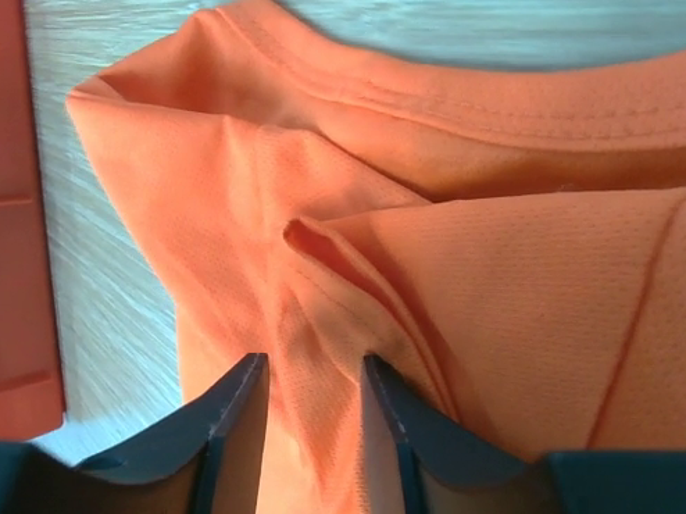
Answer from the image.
the orange t-shirt @ (540, 242) L/R: right
depth to the orange t-shirt @ (540, 242): 10.3 cm
